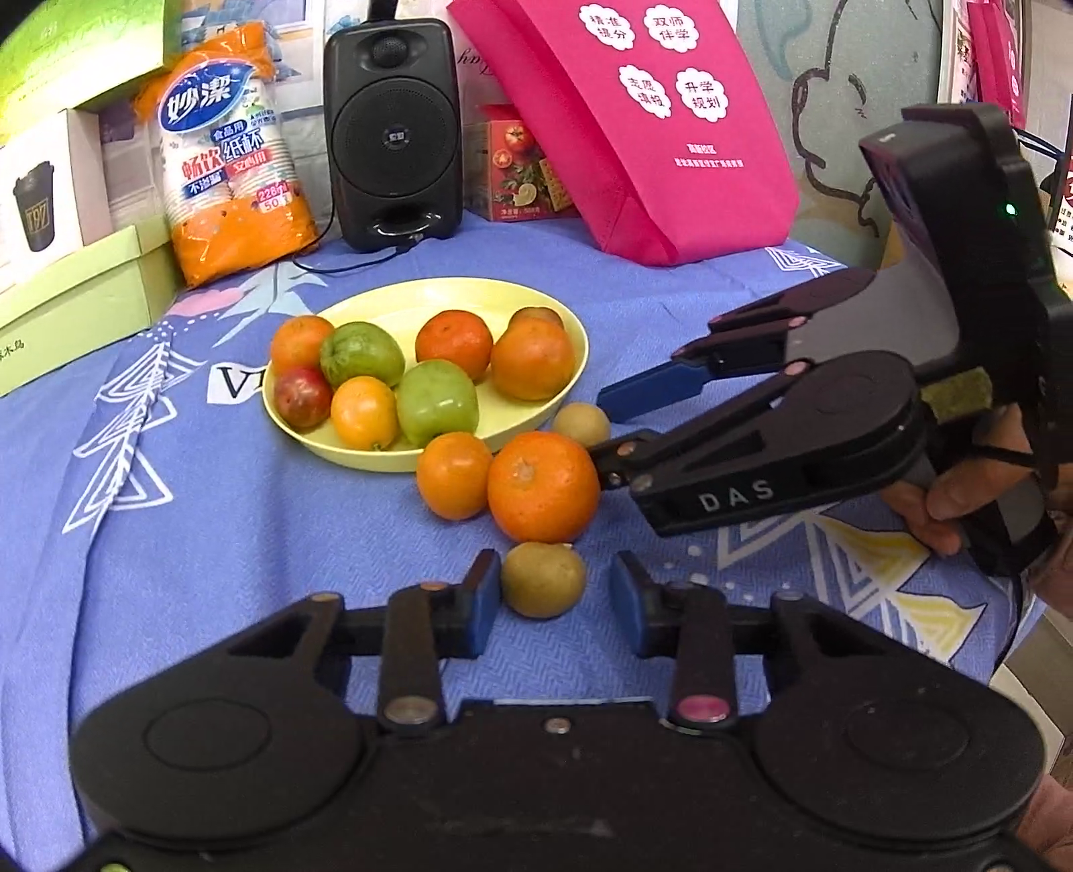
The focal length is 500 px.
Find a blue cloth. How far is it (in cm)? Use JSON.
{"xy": [202, 537], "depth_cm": 17.5}
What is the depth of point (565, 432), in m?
0.212
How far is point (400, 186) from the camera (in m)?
0.417
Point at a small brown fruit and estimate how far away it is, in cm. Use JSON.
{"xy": [544, 579], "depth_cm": 15.1}
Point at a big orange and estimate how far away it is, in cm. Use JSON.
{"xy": [544, 487], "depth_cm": 16.6}
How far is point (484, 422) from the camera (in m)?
0.243
